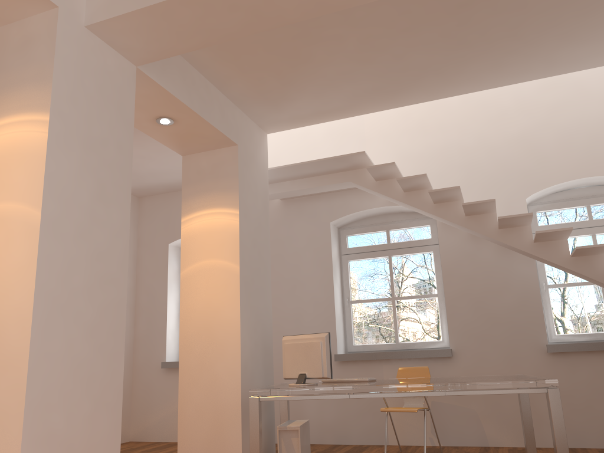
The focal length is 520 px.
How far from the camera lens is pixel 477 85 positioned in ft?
16.2

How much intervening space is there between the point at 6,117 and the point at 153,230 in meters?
4.66

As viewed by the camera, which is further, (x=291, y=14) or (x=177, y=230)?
(x=177, y=230)

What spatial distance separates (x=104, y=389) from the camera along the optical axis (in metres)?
2.99

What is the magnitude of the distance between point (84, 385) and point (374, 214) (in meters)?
4.52

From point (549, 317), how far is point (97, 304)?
4.83 m

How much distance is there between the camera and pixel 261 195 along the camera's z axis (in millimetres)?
5435

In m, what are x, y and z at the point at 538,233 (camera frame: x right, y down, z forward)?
(2.13, 0.07, 4.70)

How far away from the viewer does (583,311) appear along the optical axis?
285 inches

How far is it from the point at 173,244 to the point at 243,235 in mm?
2874

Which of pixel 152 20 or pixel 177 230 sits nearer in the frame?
pixel 152 20

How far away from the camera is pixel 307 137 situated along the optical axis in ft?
23.0

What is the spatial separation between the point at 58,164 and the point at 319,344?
2470 millimetres

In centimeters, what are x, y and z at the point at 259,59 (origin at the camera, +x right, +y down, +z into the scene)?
(-36, -139, 436)

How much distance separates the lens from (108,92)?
3.35m

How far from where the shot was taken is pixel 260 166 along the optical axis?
18.1 ft

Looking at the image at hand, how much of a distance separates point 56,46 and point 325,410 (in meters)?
4.77

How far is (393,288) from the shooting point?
6.49 meters

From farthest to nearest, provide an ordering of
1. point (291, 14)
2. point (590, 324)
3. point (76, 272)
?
point (590, 324) → point (291, 14) → point (76, 272)

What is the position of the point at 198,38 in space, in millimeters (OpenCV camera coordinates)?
(-668, -1216, 3376)

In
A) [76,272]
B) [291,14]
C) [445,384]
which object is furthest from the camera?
[445,384]

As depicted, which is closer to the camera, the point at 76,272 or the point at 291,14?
the point at 76,272

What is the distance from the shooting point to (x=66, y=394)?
2729 mm
